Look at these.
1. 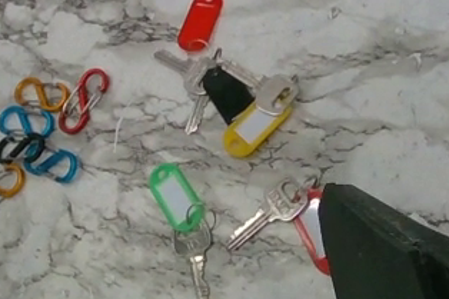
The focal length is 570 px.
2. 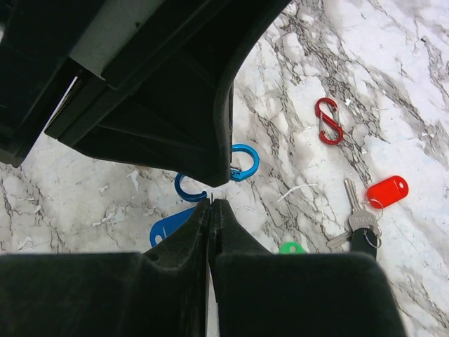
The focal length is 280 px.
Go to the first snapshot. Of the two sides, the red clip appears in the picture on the left.
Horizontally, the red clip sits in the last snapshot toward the right.
